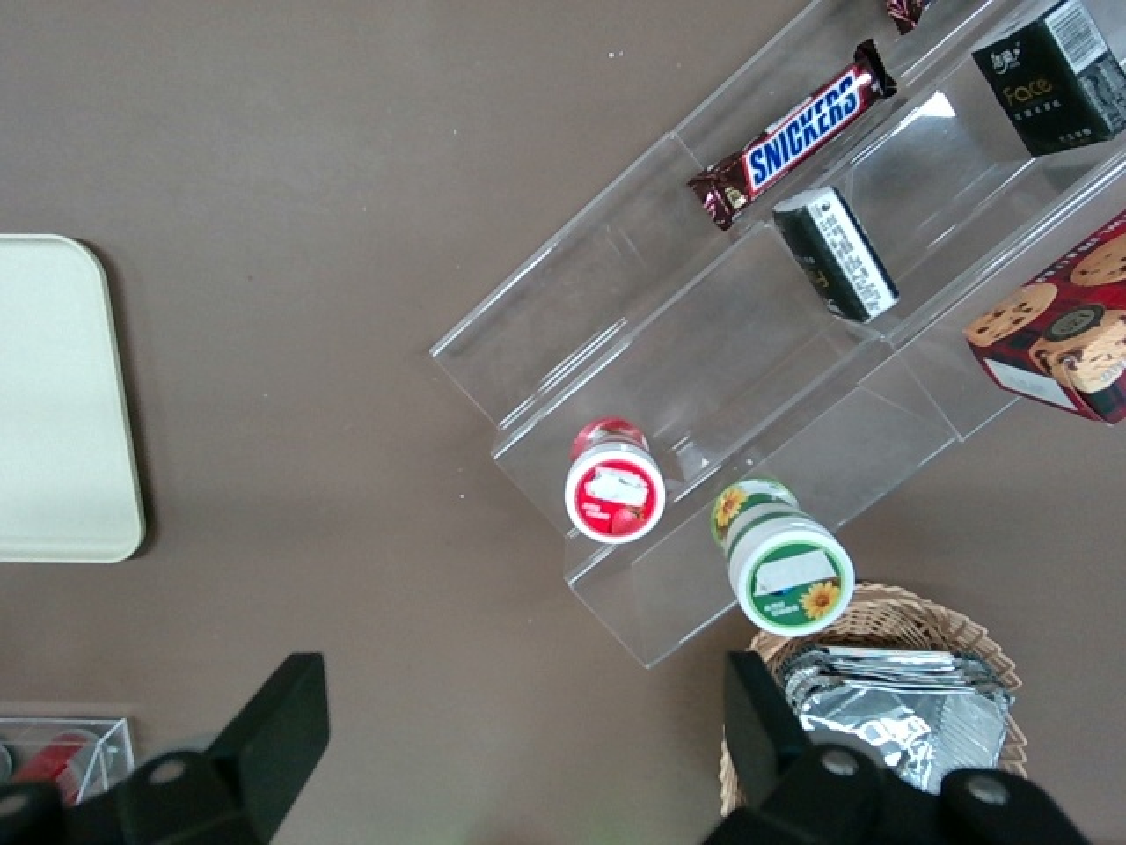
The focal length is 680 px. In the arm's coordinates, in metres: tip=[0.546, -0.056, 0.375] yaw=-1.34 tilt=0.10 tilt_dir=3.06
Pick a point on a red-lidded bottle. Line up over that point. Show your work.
Red-lidded bottle: at (614, 486)
Where the gripper would land: (572, 401)
Error right in the picture ≈ 0.026 m
Error up in the picture ≈ -0.031 m
Picture right, in the arm's axes = (cos(yaw), sin(yaw)) = (cos(-1.34), sin(-1.34)) = (0.229, -0.973)
Picture up, in the arm's axes = (-sin(yaw), cos(yaw)) = (0.973, 0.229)
Move = error right × picture right + error up × picture up = 0.026 × (0.229, -0.973) + (-0.031) × (0.973, 0.229) = (-0.024, -0.032) m
Target = tip + move = (0.546, -0.056) + (-0.024, -0.032) = (0.522, -0.088) m
Distance to move = √((-0.024)² + (-0.032)²) = 0.040 m
Lined up before moving (within 0.02 m)? 0.040 ≥ 0.02, so no
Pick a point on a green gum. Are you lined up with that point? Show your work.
Green gum: at (785, 564)
Where the gripper would land: (572, 401)
Error right in the picture ≈ 0.102 m
Error up in the picture ≈ -0.049 m
Picture right, in the arm's axes = (cos(yaw), sin(yaw)) = (cos(-1.34), sin(-1.34)) = (0.229, -0.973)
Picture up, in the arm's axes = (-sin(yaw), cos(yaw)) = (0.973, 0.229)
Move = error right × picture right + error up × picture up = 0.102 × (0.229, -0.973) + (-0.049) × (0.973, 0.229) = (-0.024, -0.110) m
Target = tip + move = (0.546, -0.056) + (-0.024, -0.110) = (0.522, -0.166) m
Distance to move = √((-0.024)² + (-0.110)²) = 0.113 m
Lined up (within 0.02 m)? 0.113 ≥ 0.02, so no
